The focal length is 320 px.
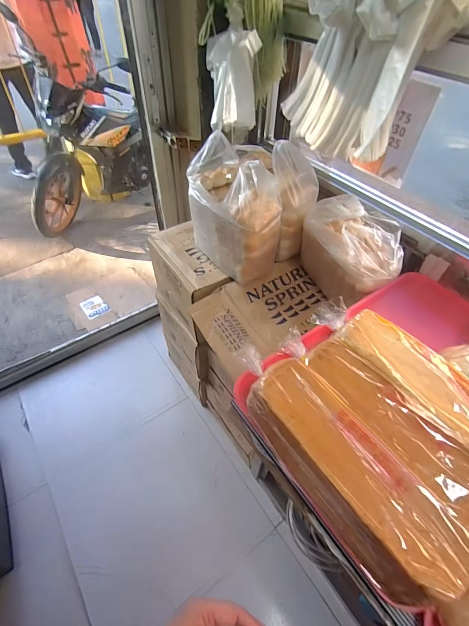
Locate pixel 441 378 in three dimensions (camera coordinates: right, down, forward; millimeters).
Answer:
(332, 105, 512)

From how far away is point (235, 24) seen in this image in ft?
2.576

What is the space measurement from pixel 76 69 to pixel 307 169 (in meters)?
1.737

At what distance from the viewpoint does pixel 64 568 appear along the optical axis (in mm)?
980

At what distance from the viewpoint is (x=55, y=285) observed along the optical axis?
6.096ft

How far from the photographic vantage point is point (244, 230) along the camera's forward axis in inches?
30.77

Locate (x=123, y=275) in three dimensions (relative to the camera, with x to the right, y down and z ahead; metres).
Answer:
(-0.659, -0.223, 1.898)

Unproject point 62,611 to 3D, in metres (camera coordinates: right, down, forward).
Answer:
(-0.497, 0.862, 0.926)

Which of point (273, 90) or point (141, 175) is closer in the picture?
point (273, 90)

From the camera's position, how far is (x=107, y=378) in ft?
4.632

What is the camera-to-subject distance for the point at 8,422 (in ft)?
4.073

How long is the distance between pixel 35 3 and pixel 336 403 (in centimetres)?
229.1

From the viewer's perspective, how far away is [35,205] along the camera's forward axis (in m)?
1.812

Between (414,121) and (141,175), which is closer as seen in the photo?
(414,121)

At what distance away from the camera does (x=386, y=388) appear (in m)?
0.499

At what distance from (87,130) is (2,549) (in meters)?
1.923

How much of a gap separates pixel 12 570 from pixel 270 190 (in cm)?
130.6

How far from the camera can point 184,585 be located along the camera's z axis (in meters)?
0.986

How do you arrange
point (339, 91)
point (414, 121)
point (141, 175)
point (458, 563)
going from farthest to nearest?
point (141, 175) → point (414, 121) → point (339, 91) → point (458, 563)

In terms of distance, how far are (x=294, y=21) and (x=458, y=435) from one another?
3.292 ft

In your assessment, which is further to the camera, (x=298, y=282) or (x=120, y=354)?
(x=120, y=354)

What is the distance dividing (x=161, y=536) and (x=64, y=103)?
6.583ft

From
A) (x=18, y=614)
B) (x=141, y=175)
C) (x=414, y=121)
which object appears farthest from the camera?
(x=141, y=175)
